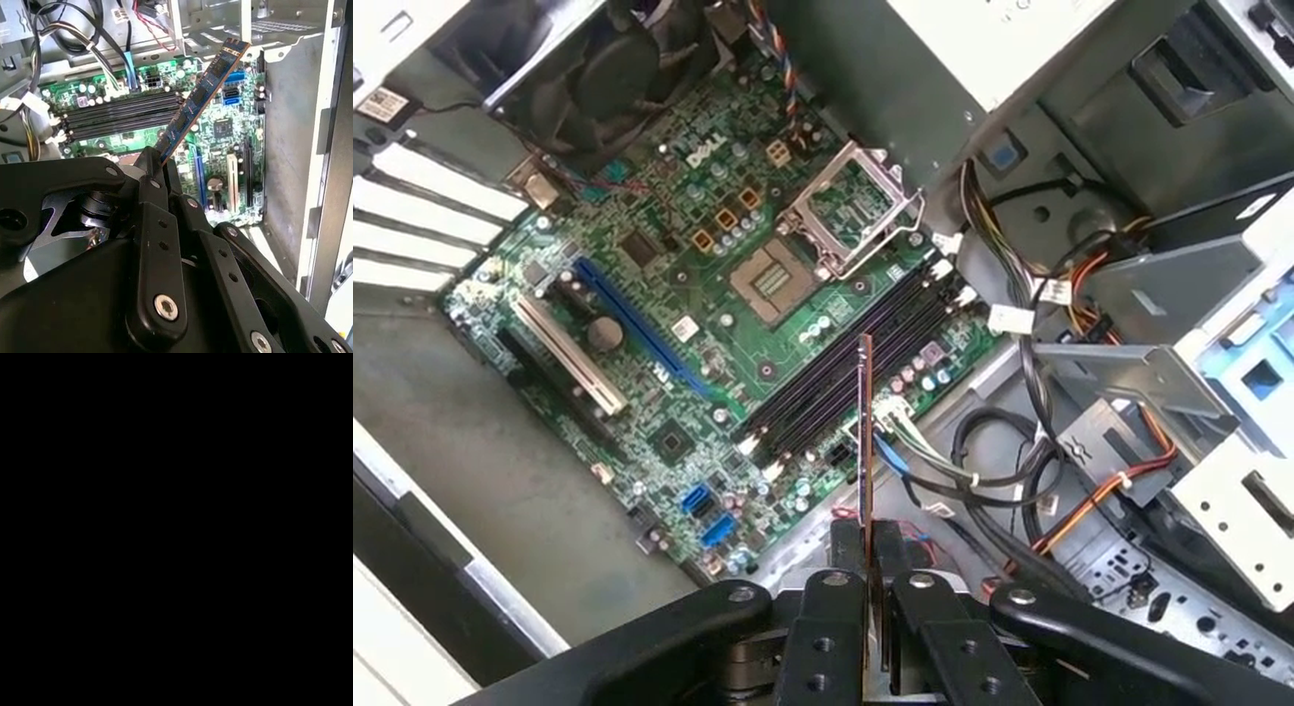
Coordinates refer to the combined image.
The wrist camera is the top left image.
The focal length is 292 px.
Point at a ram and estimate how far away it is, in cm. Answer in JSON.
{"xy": [200, 99], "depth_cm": 14.1}
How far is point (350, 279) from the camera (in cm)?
45.6
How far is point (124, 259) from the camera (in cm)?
8.0
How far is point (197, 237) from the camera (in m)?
0.099
